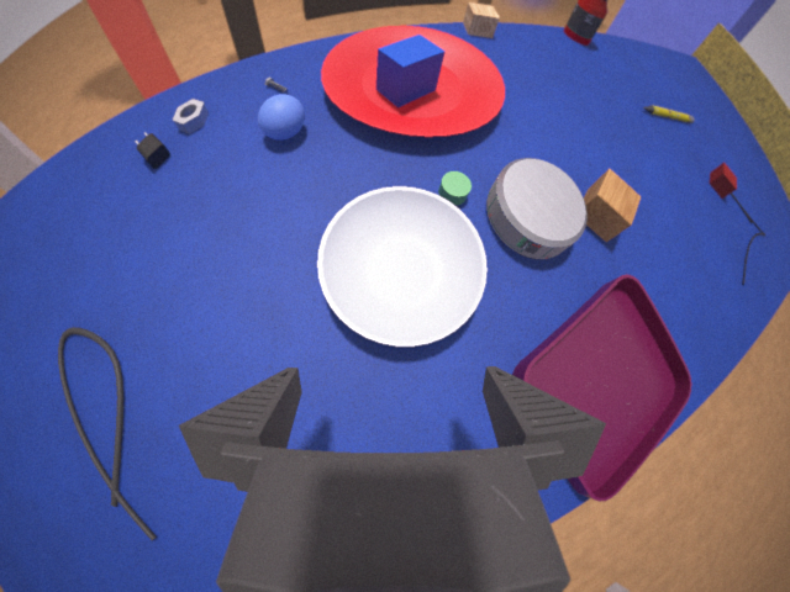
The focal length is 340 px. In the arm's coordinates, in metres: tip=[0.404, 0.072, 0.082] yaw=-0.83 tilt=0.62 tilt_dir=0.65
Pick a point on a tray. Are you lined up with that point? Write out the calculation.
Tray: pixel (614, 379)
Going straight down, the gripper lands at: (382, 382)
Gap right in the image ≈ 0.199 m
Gap up in the image ≈ -0.007 m
Image right, in the arm's axes = (cos(yaw), sin(yaw)) = (cos(-0.83), sin(-0.83)) = (0.675, -0.738)
Image up, in the arm's axes = (-sin(yaw), cos(yaw)) = (0.738, 0.675)
Move = gap right * image right + gap up * image up = 0.199 * (0.675, -0.738) + (-0.007) * (0.738, 0.675) = (0.129, -0.152) m
New position = tip + move = (0.404, 0.072) + (0.129, -0.152) = (0.533, -0.080) m
Length of the move = sqrt(0.129^2 + (-0.152)^2) = 0.199 m
Lined up (within 0.02 m)? 0.199 >= 0.02, so no
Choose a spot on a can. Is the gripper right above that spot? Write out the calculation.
Can: pixel (536, 209)
Going straight down, the gripper lands at: (382, 382)
Gap right in the image ≈ 0.117 m
Gap up in the image ≈ 0.127 m
Image right, in the arm's axes = (cos(yaw), sin(yaw)) = (cos(-0.83), sin(-0.83)) = (0.675, -0.738)
Image up, in the arm's axes = (-sin(yaw), cos(yaw)) = (0.738, 0.675)
Move = gap right * image right + gap up * image up = 0.117 * (0.675, -0.738) + 0.127 * (0.738, 0.675) = (0.173, -0.001) m
New position = tip + move = (0.404, 0.072) + (0.173, -0.001) = (0.577, 0.071) m
Length of the move = sqrt(0.173^2 + (-0.001)^2) = 0.173 m
Lined up (within 0.02 m)? 0.173 >= 0.02, so no
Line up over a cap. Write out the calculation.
Cap: pixel (454, 188)
Going straight down, the gripper lands at: (382, 382)
Gap right in the image ≈ 0.058 m
Gap up in the image ≈ 0.152 m
Image right, in the arm's axes = (cos(yaw), sin(yaw)) = (cos(-0.83), sin(-0.83)) = (0.675, -0.738)
Image up, in the arm's axes = (-sin(yaw), cos(yaw)) = (0.738, 0.675)
Move = gap right * image right + gap up * image up = 0.058 * (0.675, -0.738) + 0.152 * (0.738, 0.675) = (0.151, 0.060) m
New position = tip + move = (0.404, 0.072) + (0.151, 0.060) = (0.555, 0.132) m
Length of the move = sqrt(0.151^2 + 0.060^2) = 0.162 m
Lined up before moving (within 0.02 m)? 0.162 >= 0.02, so no
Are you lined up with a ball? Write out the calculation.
Ball: pixel (282, 116)
Going straight down, the gripper lands at: (382, 382)
Gap right in the image ≈ -0.088 m
Gap up in the image ≈ 0.209 m
Image right, in the arm's axes = (cos(yaw), sin(yaw)) = (cos(-0.83), sin(-0.83)) = (0.675, -0.738)
Image up, in the arm's axes = (-sin(yaw), cos(yaw)) = (0.738, 0.675)
Move = gap right * image right + gap up * image up = -0.088 * (0.675, -0.738) + 0.209 * (0.738, 0.675) = (0.095, 0.206) m
New position = tip + move = (0.404, 0.072) + (0.095, 0.206) = (0.499, 0.278) m
Length of the move = sqrt(0.095^2 + 0.206^2) = 0.227 m
Lined up (within 0.02 m)? 0.227 >= 0.02, so no
